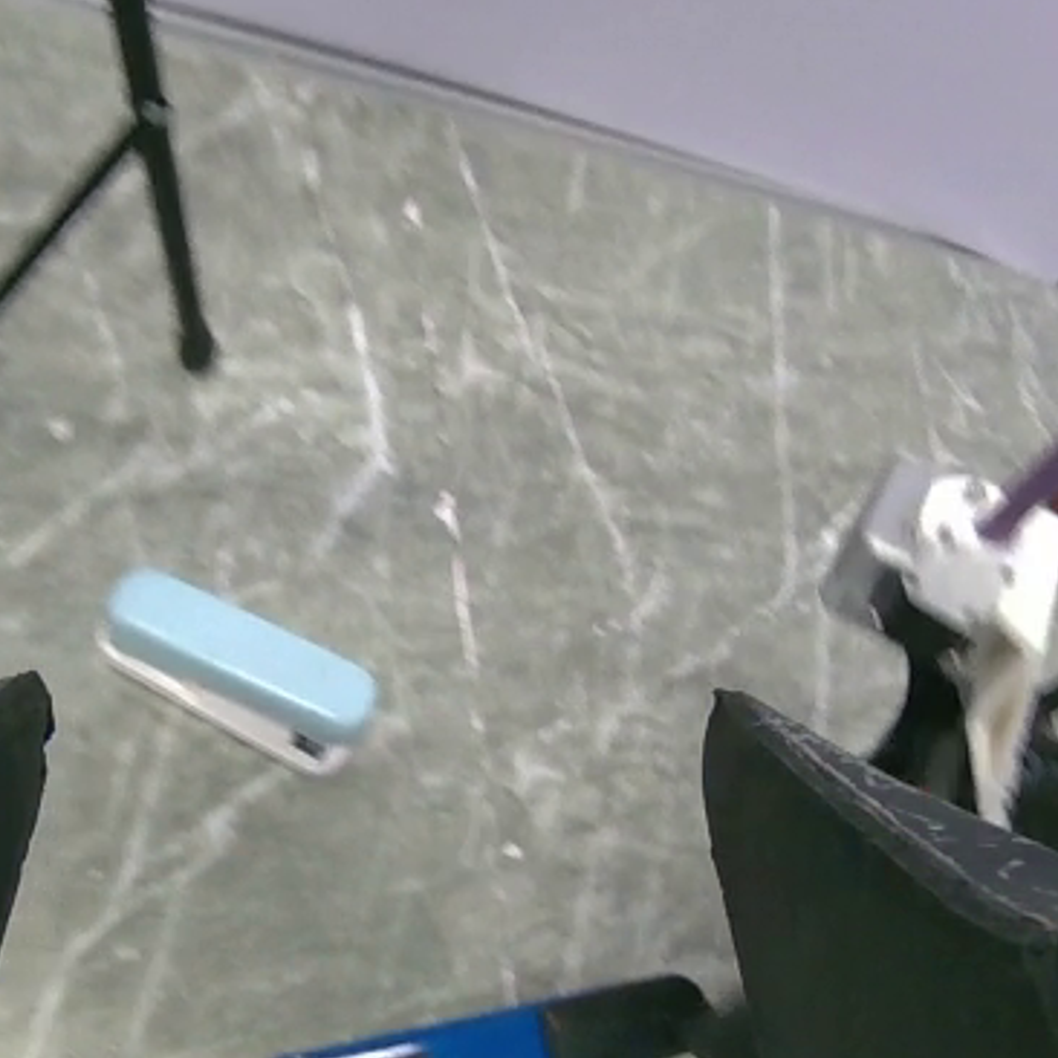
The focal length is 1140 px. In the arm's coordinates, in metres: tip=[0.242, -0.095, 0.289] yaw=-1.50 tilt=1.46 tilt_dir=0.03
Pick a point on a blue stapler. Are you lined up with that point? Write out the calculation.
Blue stapler: pixel (284, 695)
Where the gripper would land, going straight down: (73, 1054)
Error right in the image ≈ 0.047 m
Error up in the image ≈ 0.117 m
Image right, in the arm's axes = (cos(yaw), sin(yaw)) = (cos(-1.50), sin(-1.50)) = (0.071, -0.997)
Image up, in the arm's axes = (-sin(yaw), cos(yaw)) = (0.997, 0.071)
Move = error right × image right + error up × image up = 0.047 × (0.071, -0.997) + 0.117 × (0.997, 0.071) = (0.120, -0.039) m
Target = tip + move = (0.242, -0.095) + (0.120, -0.039) = (0.362, -0.134) m
Length of the move = √(0.120² + (-0.039)²) = 0.126 m
Lined up (within 0.02 m)? 0.126 ≥ 0.02, so no
